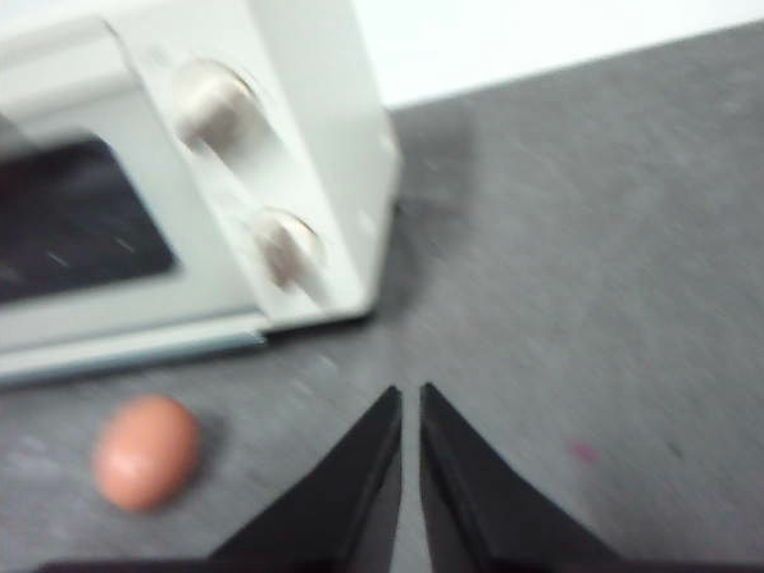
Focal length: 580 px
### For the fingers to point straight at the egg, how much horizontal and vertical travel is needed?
left: 0.125 m, then down: 0.114 m

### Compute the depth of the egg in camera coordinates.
0.276 m

